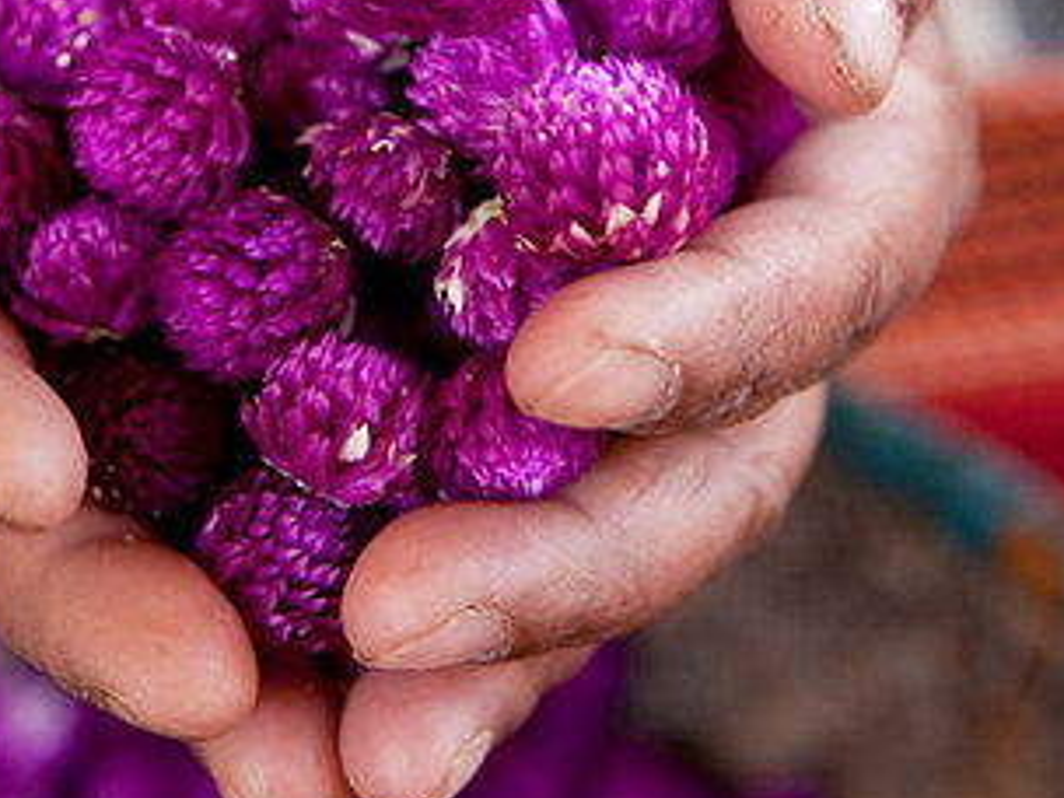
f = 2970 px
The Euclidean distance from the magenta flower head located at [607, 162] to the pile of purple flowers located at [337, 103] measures forty-seven millimetres.
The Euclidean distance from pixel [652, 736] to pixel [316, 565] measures two hundred thirty-one millimetres.
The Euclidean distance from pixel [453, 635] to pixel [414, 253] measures fifty millimetres.
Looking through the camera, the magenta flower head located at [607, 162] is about three hundred eighteen millimetres away.
